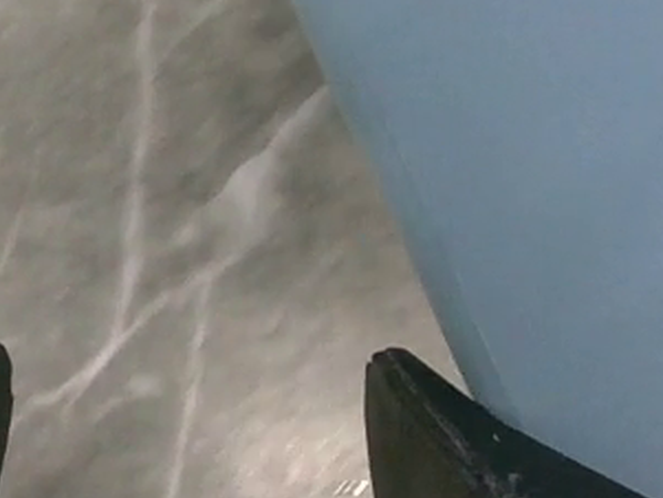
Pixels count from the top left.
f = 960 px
Q: In this picture, how far from the camera is the spot at pixel 135,78?
A: About 0.208 m.
Q: What distance is there between the spot at pixel 135,78 and the spot at pixel 80,353?
A: About 0.069 m.
Q: What's the distance from my viewpoint to the spot at pixel 452,417?
A: About 0.110 m.
